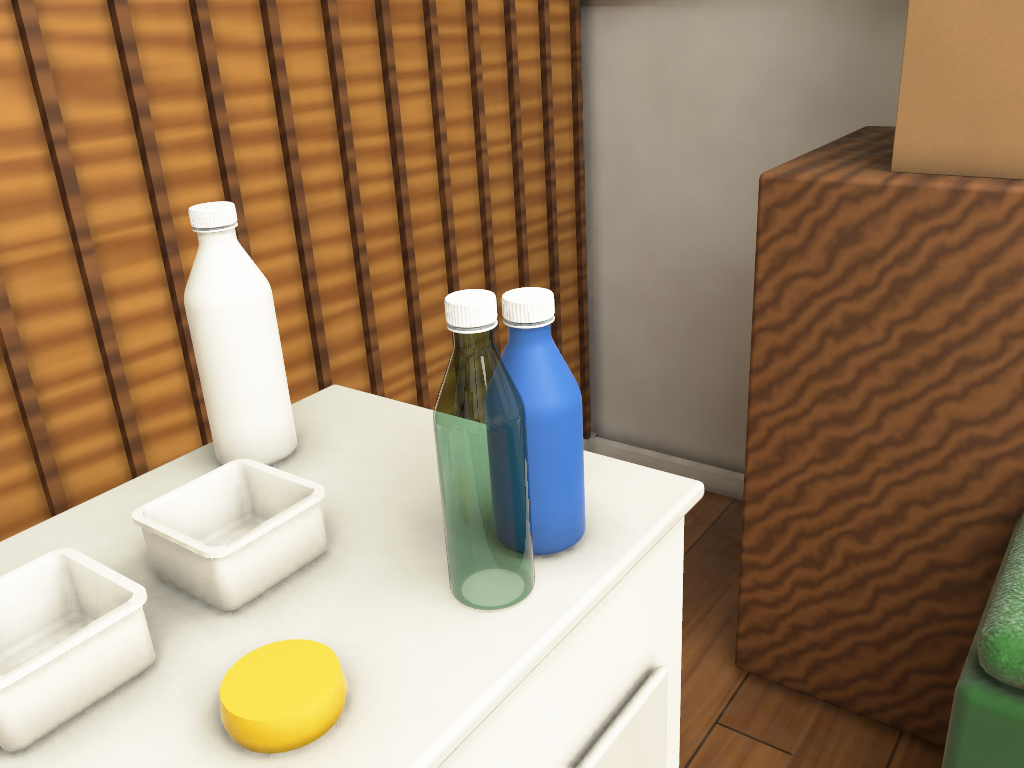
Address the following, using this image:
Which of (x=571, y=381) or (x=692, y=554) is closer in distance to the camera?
(x=571, y=381)

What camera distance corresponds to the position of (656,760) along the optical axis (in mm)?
709

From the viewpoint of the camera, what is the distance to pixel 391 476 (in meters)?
0.734

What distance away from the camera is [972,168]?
1.223 m

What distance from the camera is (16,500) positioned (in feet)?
4.086

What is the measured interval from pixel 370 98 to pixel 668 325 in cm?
100.9

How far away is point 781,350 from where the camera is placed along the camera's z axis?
142.9cm

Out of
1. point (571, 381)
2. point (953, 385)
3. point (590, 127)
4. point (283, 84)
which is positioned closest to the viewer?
point (571, 381)

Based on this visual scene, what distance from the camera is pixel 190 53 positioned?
133.4 cm

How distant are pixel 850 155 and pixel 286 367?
1.027 metres

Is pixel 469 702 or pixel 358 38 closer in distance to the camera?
pixel 469 702

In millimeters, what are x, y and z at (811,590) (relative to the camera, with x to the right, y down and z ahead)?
(524, 361, 1553)

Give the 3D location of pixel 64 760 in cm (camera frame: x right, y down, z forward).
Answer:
(-23.5, 19.8, 46.6)

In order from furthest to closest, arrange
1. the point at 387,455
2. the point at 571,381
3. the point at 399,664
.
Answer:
the point at 387,455
the point at 571,381
the point at 399,664

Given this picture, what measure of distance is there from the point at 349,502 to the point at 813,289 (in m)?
0.920

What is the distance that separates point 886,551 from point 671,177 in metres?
1.070

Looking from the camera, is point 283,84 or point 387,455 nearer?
point 387,455

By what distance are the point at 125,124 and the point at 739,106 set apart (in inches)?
51.56

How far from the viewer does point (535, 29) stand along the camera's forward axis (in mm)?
2009

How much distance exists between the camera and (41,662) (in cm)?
46.6

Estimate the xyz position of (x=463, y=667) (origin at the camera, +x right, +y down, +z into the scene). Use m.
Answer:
(-0.028, 0.164, 0.515)

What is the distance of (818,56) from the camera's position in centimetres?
185.9

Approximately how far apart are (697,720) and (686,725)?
0.024 m
